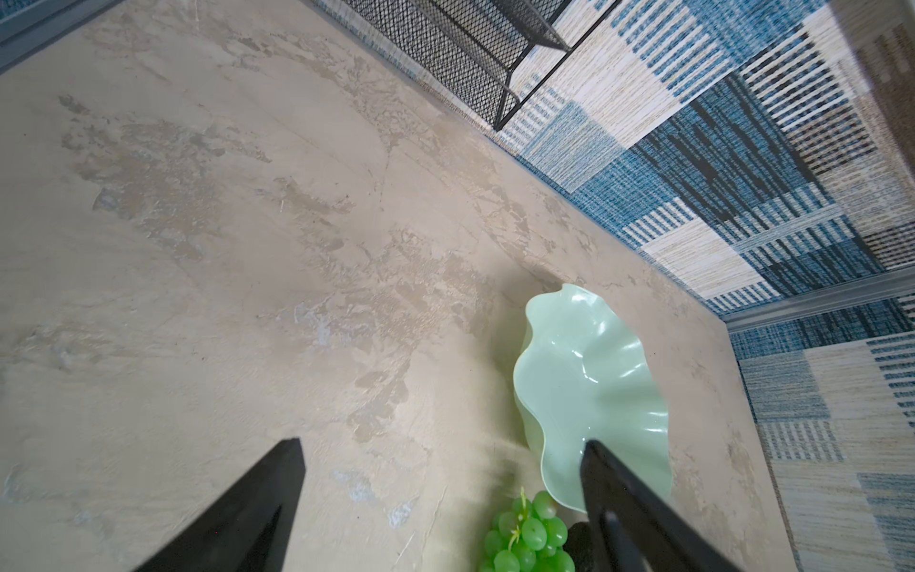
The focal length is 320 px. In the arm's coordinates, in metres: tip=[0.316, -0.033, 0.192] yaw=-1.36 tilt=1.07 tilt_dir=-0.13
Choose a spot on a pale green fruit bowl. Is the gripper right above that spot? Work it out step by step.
Pale green fruit bowl: at (586, 390)
Where the gripper would land: (306, 466)
Gap right in the image ≈ 0.317 m
Gap up in the image ≈ 0.076 m
Image right, in the arm's axes = (cos(yaw), sin(yaw)) = (cos(-1.36), sin(-1.36)) = (0.209, -0.978)
Image up, in the arm's axes = (-sin(yaw), cos(yaw)) = (0.978, 0.209)
Move = gap right × image right + gap up × image up = 0.317 × (0.209, -0.978) + 0.076 × (0.978, 0.209) = (0.141, -0.294) m
Goal = tip + move = (0.316, -0.033) + (0.141, -0.294) = (0.457, -0.327) m
Length of the move = √(0.141² + (-0.294)²) = 0.326 m
Lined up (within 0.02 m)? 0.326 ≥ 0.02, so no
